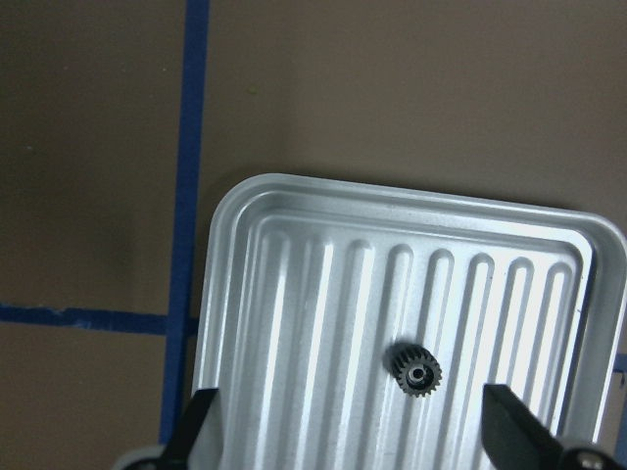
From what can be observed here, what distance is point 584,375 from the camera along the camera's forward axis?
9.11 inches

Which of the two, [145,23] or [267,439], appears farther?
[267,439]

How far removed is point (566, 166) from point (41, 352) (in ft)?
0.870

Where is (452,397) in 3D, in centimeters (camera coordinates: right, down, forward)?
(6.9, 8.2, 23.0)

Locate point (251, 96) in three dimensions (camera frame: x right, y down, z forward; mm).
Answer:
(-29, -63, 206)

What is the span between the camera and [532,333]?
22.8 cm

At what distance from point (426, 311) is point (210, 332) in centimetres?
10.4

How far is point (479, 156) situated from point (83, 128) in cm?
18.2

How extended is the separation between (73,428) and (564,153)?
0.271 m

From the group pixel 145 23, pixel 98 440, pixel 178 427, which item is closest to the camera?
pixel 178 427

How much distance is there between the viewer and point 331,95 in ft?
0.683

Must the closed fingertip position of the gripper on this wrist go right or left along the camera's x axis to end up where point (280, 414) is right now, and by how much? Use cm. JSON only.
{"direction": "left", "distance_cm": 2.9}

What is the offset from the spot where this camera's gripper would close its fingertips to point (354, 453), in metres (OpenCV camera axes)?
(0.008, 0.053, 0.070)

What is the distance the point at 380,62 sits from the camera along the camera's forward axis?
8.18 inches

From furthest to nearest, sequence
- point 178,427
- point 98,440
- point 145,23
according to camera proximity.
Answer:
point 98,440 > point 145,23 > point 178,427

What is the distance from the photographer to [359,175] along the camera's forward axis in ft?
0.703

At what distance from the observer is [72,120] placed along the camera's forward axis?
20.2 centimetres

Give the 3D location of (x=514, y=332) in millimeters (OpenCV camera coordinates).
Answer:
(99, 49, 227)

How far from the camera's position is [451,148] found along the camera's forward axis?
215mm

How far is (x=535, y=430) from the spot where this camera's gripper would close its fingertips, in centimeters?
6.3

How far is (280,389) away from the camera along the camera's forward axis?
223 mm

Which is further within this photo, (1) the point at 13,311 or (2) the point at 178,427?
(1) the point at 13,311

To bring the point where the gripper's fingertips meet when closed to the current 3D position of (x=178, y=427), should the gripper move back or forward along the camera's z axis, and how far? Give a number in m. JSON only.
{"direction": "back", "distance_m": 0.038}

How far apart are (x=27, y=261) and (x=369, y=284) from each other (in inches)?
6.24

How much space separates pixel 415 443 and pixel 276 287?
0.353ft

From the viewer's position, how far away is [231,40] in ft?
0.664
